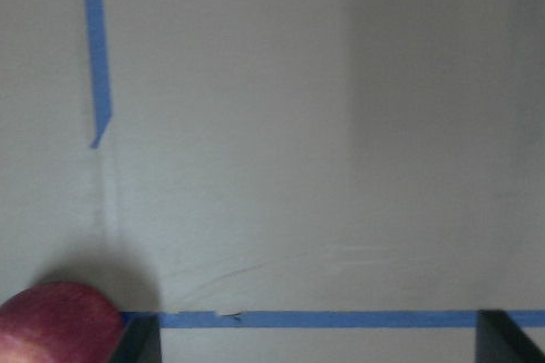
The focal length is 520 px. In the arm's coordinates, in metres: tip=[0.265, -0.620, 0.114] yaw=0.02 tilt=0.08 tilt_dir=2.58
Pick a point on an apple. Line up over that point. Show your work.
Apple: pixel (52, 337)
Going straight down, the gripper lands at: (314, 232)
Gap right in the image: about -0.128 m
Gap up in the image: about -0.042 m
Image right, in the arm's axes = (cos(yaw), sin(yaw)) = (cos(0.02), sin(0.02)) = (1.000, 0.020)
Image up, in the arm's axes = (-sin(yaw), cos(yaw)) = (-0.020, 1.000)
Move = gap right * image right + gap up * image up = -0.128 * (1.000, 0.020) + (-0.042) * (-0.020, 1.000) = (-0.127, -0.045) m
Target = tip + move = (0.265, -0.620) + (-0.127, -0.045) = (0.138, -0.665) m
Length of the move = sqrt((-0.127)^2 + (-0.045)^2) = 0.135 m
Lined up before the move (within 0.02 m)? 0.135 >= 0.02, so no
